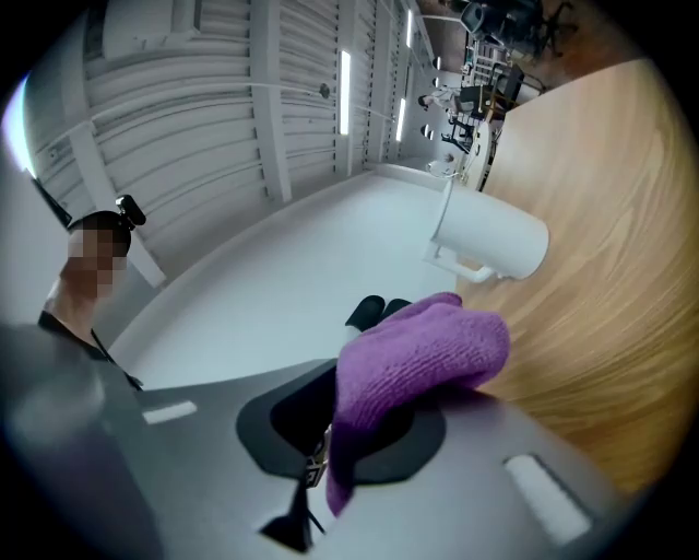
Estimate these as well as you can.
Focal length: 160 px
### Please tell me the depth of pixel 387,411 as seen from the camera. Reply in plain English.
The camera is separated from pixel 387,411 by 6 cm.

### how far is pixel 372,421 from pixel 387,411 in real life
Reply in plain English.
The 3D distance between pixel 387,411 and pixel 372,421 comes to 1 cm.

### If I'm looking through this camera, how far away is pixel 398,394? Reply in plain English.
In this image, the depth of pixel 398,394 is roughly 6 cm.

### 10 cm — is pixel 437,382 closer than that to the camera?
yes

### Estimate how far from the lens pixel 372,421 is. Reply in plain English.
Pixel 372,421 sits 6 cm from the camera.

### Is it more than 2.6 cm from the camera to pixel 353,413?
yes

